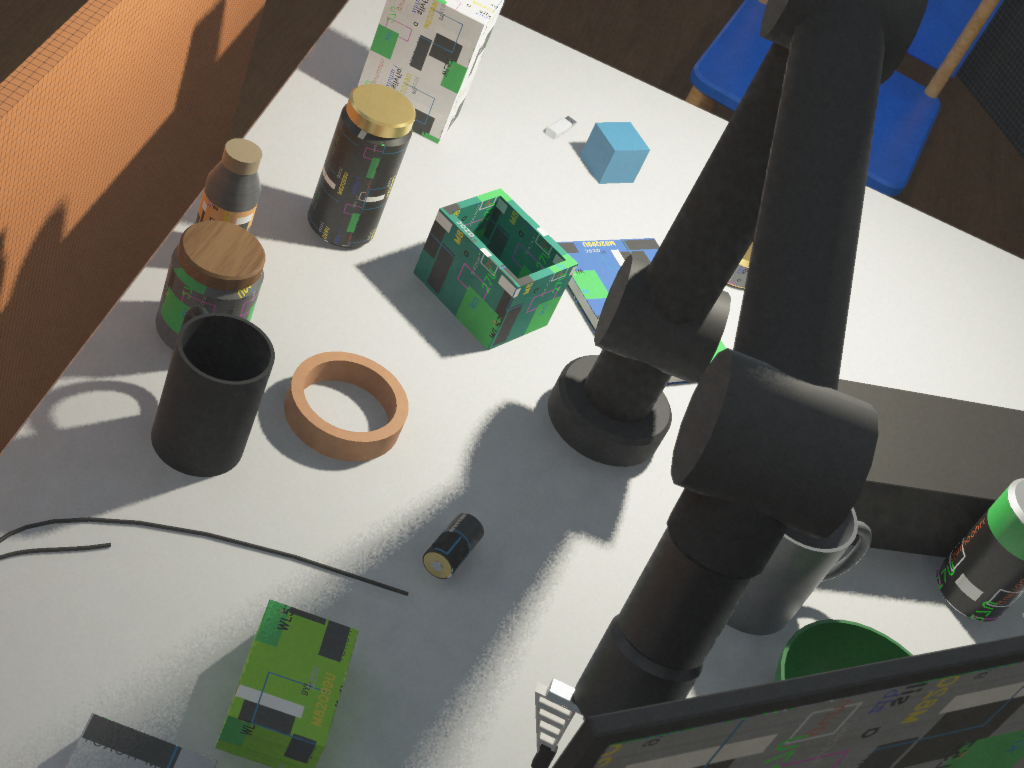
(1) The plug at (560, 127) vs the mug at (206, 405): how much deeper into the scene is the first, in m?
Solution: 0.52 m
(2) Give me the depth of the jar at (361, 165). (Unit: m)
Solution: 1.31 m
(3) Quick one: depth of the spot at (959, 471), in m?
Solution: 1.33 m
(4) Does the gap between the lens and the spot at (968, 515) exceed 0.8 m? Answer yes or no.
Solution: Yes
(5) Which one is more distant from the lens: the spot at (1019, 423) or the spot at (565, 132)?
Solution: The spot at (565, 132)
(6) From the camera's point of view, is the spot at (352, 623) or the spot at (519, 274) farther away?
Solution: The spot at (519, 274)
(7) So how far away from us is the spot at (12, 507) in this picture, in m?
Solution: 1.07 m
